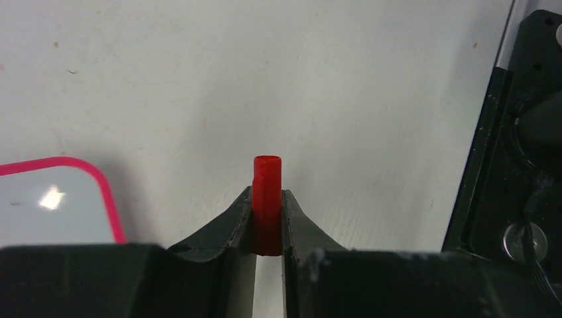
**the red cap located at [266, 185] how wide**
1.2 cm.

